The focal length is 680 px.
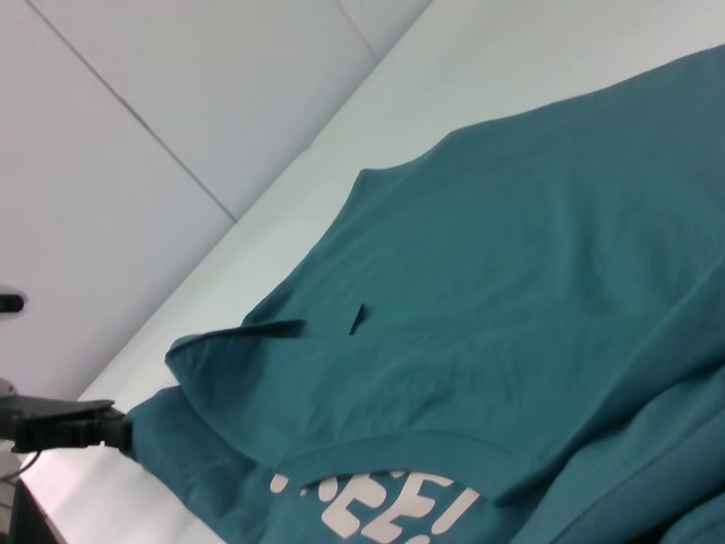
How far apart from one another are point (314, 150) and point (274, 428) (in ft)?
2.02

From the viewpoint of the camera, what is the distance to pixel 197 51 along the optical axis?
0.99 metres

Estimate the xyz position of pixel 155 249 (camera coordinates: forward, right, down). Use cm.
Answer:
(98.1, -30.3, -3.6)

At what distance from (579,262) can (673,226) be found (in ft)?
0.17

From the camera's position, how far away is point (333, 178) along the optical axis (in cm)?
86.1

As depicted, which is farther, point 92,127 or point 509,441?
point 92,127

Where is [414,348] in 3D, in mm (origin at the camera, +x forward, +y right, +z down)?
(445, 29, 48)

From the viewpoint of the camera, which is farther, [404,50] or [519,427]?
[404,50]

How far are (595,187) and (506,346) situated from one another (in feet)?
0.44

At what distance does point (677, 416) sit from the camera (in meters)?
0.29

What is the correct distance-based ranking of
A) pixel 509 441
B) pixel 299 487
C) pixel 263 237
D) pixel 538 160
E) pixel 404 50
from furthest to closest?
pixel 404 50 > pixel 263 237 > pixel 538 160 > pixel 299 487 > pixel 509 441

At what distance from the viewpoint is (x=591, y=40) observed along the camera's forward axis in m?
0.63

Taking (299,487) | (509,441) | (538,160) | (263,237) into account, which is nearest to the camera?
(509,441)

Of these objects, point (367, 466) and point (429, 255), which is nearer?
point (367, 466)

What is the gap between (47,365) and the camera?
0.91 m

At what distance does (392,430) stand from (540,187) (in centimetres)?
21.1

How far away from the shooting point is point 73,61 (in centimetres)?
90.1

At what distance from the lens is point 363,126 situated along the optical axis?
0.94 meters

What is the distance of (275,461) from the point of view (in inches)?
17.83

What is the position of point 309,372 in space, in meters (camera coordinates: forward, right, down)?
(0.508, -0.044, 0.072)

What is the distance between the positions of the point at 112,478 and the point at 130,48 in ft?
1.92

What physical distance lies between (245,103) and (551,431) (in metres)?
0.83

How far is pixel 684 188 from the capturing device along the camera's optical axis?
39.5 cm
